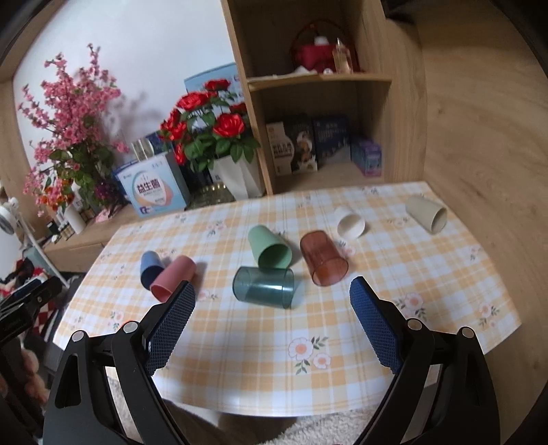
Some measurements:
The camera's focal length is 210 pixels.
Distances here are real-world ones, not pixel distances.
Between the point at 165,117 and the point at 281,339, the distance is 41 in.
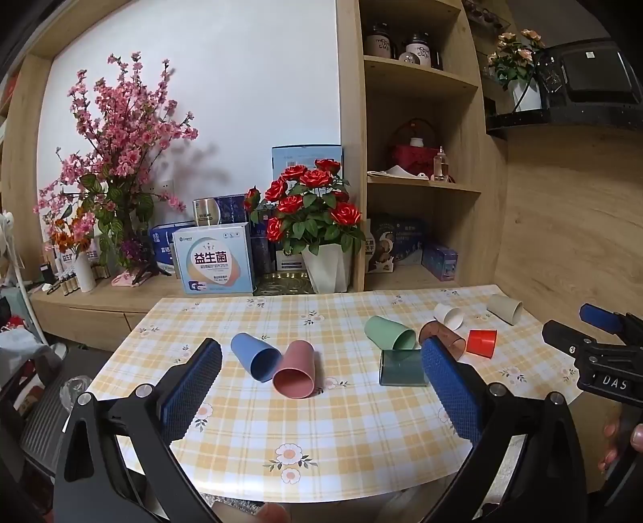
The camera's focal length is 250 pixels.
Between the point at 136,190 and the point at 223,266, the distance is 22 in.
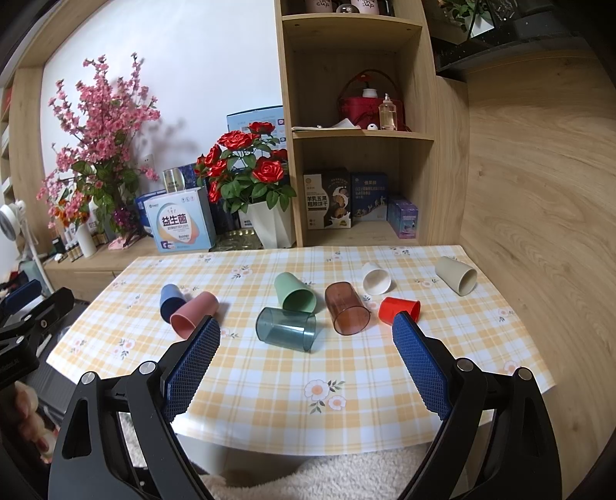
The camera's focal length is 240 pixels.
Between the point at 440,248 and the point at 378,365, the distance is 20 in.
